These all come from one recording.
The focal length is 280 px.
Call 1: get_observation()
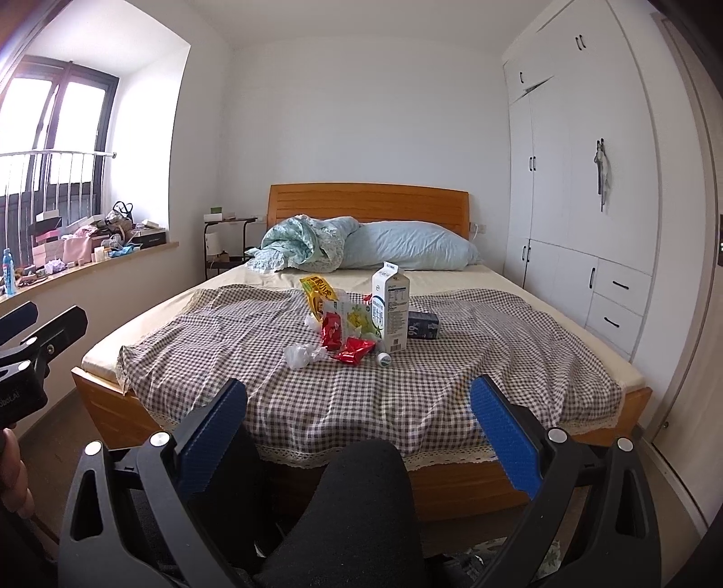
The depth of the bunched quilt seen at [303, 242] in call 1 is 1.50m.
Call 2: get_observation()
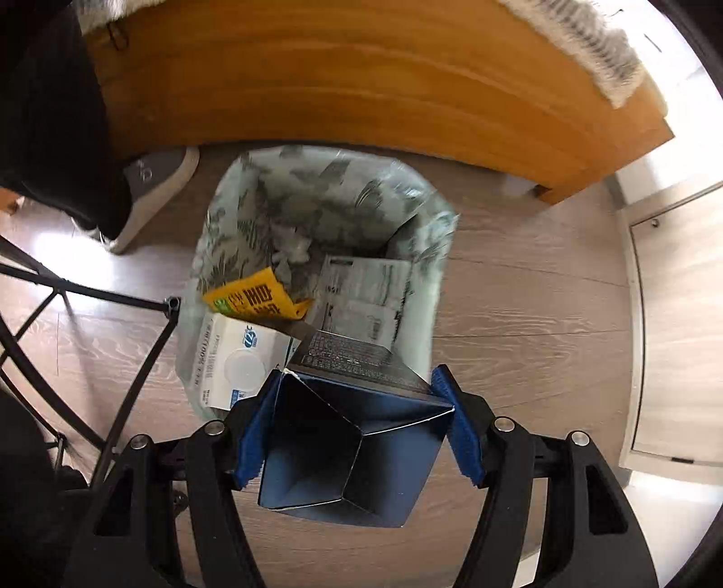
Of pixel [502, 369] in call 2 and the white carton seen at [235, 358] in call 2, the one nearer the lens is the white carton seen at [235, 358] in call 2.
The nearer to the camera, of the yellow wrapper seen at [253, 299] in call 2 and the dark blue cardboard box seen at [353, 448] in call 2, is the dark blue cardboard box.
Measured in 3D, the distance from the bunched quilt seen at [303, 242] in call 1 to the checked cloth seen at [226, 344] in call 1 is 0.94m.
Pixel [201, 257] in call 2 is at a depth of 0.21m.
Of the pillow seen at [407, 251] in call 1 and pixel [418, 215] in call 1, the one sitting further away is pixel [418, 215] in call 1.
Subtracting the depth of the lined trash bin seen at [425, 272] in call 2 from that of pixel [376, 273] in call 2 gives 0.10m.
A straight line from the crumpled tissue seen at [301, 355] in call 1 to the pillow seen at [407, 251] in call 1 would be 1.21m long.
